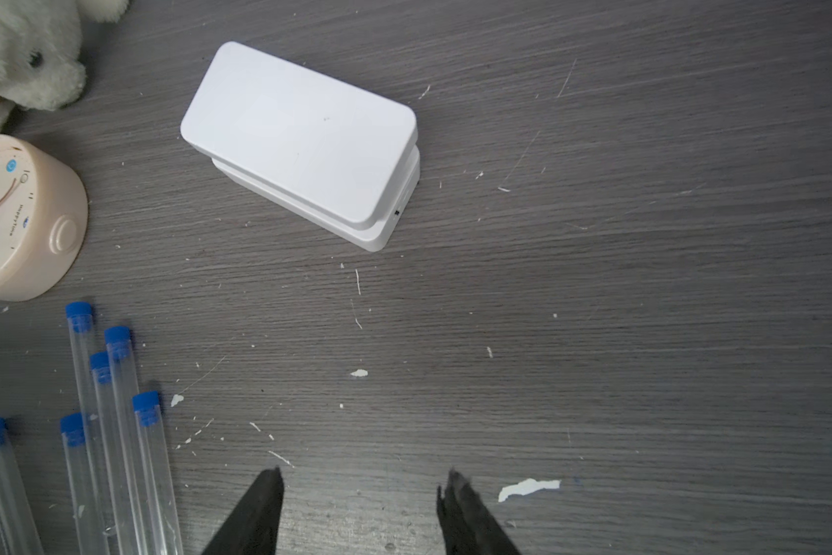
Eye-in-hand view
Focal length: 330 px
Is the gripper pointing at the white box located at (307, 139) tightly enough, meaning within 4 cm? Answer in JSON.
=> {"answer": false}
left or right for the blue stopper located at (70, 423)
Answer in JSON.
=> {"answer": "left"}
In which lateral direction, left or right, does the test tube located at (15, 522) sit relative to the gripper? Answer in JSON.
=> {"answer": "left"}
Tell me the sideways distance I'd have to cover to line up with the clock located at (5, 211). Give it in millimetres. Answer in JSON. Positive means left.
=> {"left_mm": 287}
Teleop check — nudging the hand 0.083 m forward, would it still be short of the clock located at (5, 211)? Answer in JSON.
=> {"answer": true}
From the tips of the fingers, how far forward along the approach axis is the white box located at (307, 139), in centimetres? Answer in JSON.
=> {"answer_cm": 13.9}
